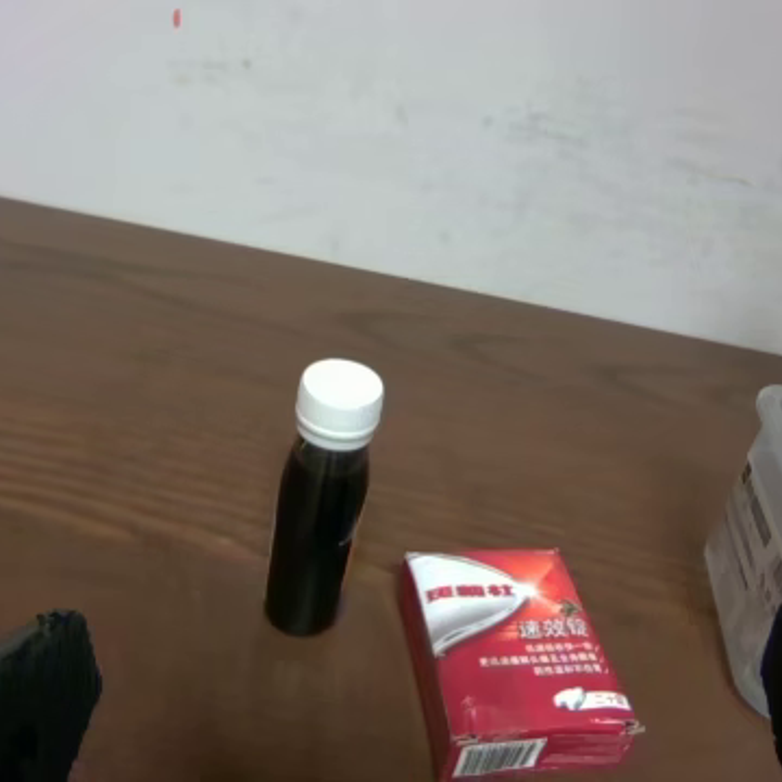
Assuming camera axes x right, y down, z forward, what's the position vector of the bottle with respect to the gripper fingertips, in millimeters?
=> [-30, 0, 155]
